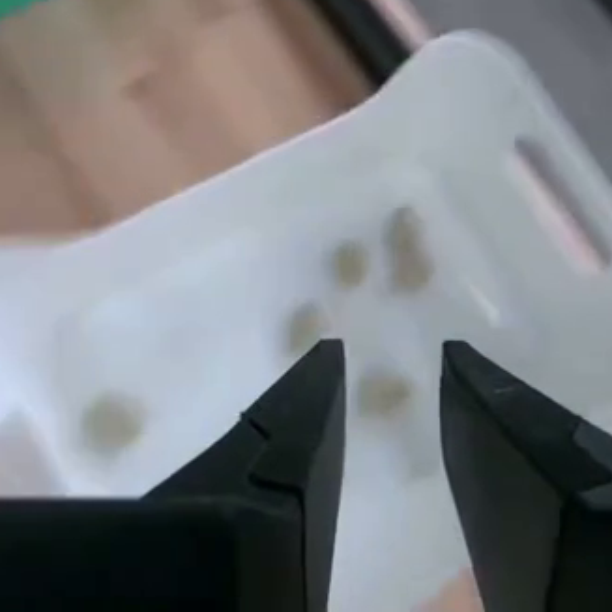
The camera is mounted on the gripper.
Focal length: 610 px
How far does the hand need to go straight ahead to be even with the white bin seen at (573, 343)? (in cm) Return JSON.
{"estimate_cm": 11.0}
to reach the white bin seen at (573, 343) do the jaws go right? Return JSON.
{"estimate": true}
